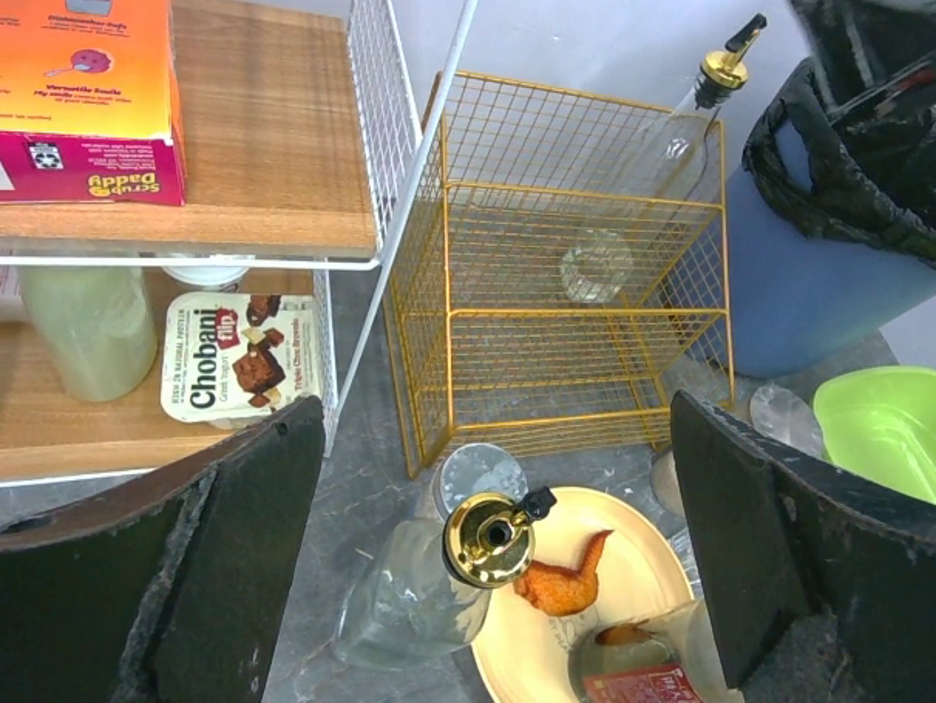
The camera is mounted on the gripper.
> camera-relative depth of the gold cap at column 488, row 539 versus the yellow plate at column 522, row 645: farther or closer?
Closer.
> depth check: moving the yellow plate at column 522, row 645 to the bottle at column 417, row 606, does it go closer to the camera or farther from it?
Closer.
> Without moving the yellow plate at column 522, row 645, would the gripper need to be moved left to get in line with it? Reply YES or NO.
NO.
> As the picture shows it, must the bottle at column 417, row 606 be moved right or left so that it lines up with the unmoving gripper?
Right.
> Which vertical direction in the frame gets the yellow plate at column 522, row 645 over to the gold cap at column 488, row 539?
Up.
